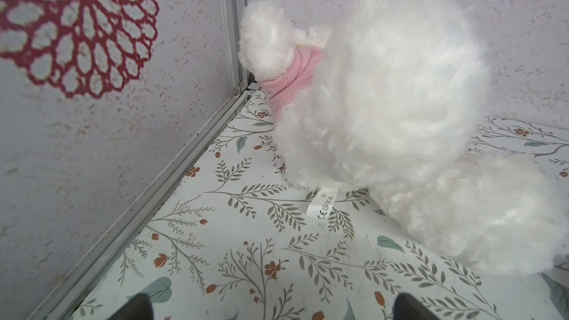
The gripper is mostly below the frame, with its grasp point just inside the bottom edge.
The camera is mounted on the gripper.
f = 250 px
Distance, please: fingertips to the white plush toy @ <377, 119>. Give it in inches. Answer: 3
